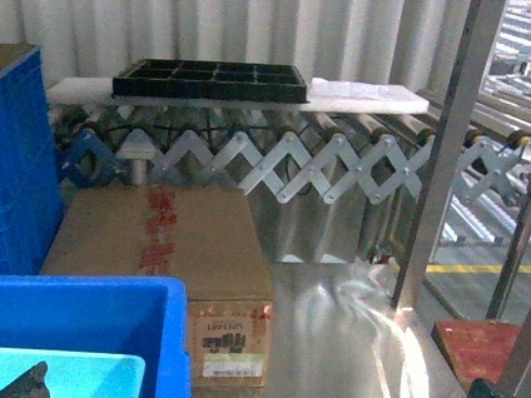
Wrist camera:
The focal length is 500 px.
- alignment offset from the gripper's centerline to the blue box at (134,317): Left 9cm and down 22cm.
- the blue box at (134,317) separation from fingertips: 41cm.
